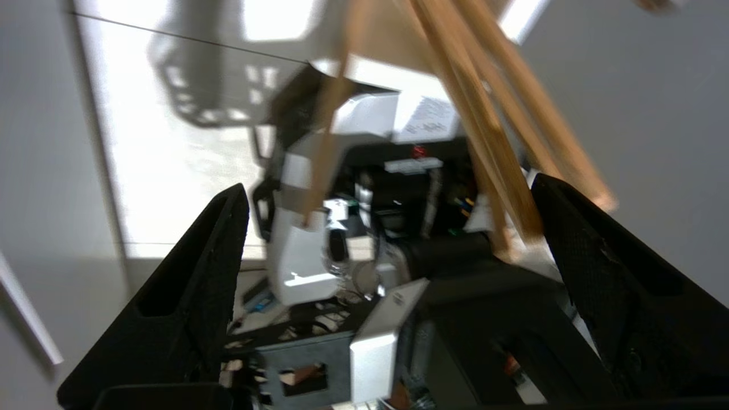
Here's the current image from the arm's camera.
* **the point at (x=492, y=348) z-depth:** 15.4 in
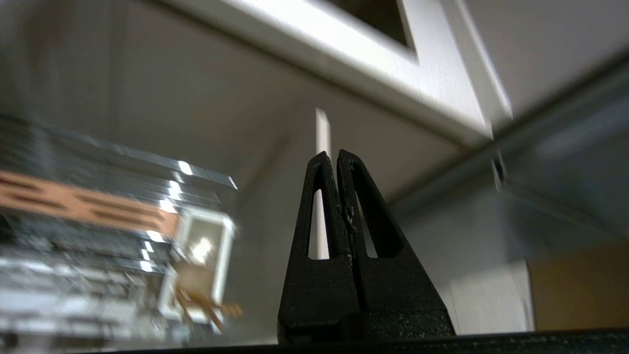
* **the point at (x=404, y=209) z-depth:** 32.8 in
